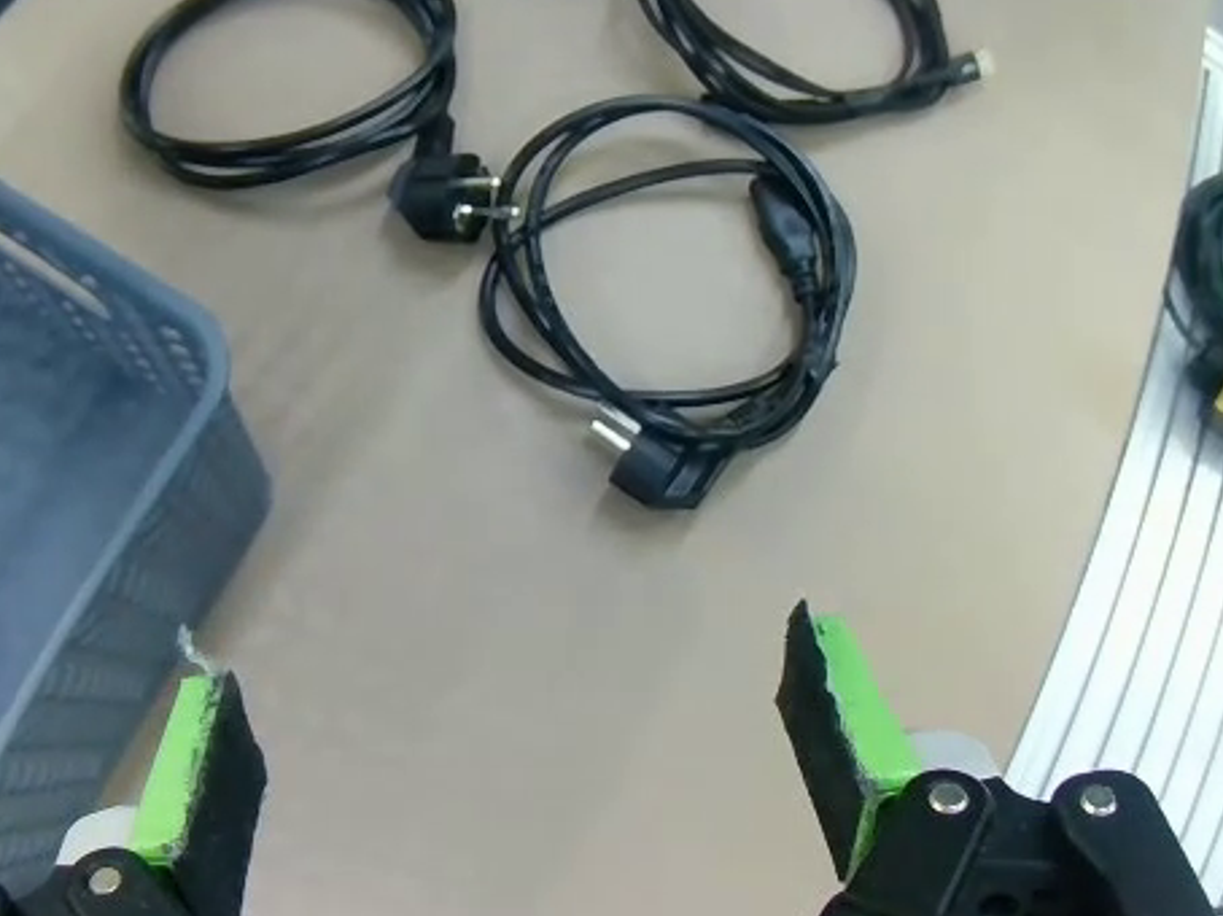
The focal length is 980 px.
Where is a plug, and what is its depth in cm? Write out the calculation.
Location: (669, 478)
Endpoints: (638, 500), (662, 437)
Size in pixels = √((662 - 638)² + (500 - 437)²) = 67 px
True size ≈ 2.5 cm
Depth = focal length · true size / size in pixels = 980 · 2.5 / 67 = 36.6 cm
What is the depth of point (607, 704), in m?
0.355
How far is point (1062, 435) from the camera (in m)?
0.401
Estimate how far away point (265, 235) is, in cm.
40.5
